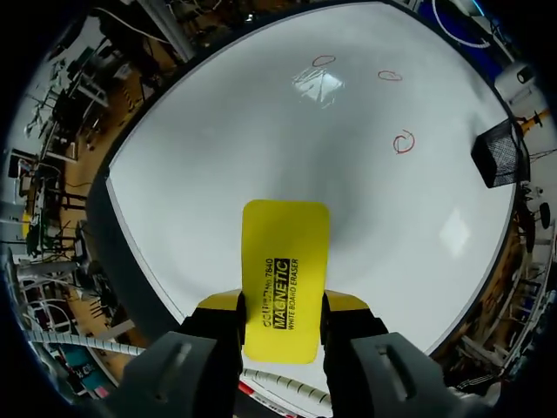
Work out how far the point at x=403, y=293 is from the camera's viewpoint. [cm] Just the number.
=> 16.0
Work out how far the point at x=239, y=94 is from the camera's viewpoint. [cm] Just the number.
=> 19.5
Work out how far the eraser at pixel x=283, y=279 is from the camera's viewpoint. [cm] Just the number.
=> 8.9
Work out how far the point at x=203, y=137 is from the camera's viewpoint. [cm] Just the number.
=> 19.5
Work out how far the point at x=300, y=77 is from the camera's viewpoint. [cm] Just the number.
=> 18.8
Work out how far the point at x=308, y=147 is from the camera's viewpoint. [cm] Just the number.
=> 18.1
